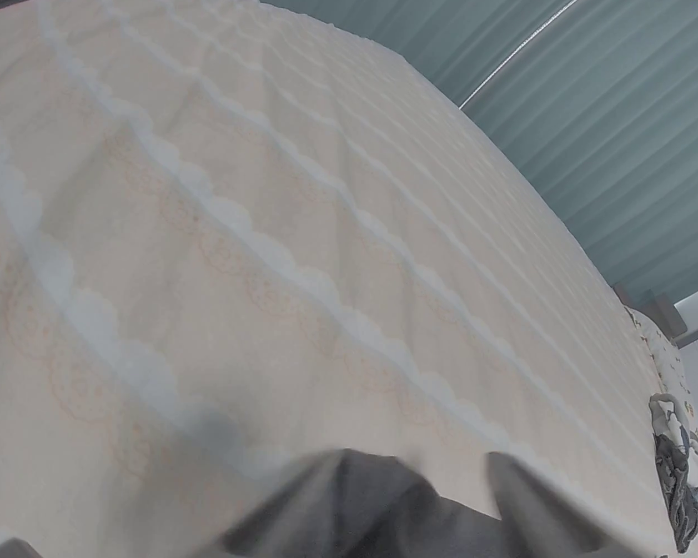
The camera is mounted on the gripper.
1. How far back from the lens is point (312, 217)?
A) 0.094 m
B) 0.171 m
B
2. Is the distance from the camera to point (420, 99) smaller than the distance from the camera to point (391, 179)?
A) Yes
B) No
B
3. I wonder if point (473, 95) is further away from the camera than point (302, 426).
A) No
B) Yes
B
4. Give me the depth of point (441, 437).
A) 0.047 m
B) 0.128 m
C) 0.078 m
B
5. Could you estimate how far point (222, 196) is from the camera?
A) 0.223 m
B) 0.147 m
C) 0.096 m
B
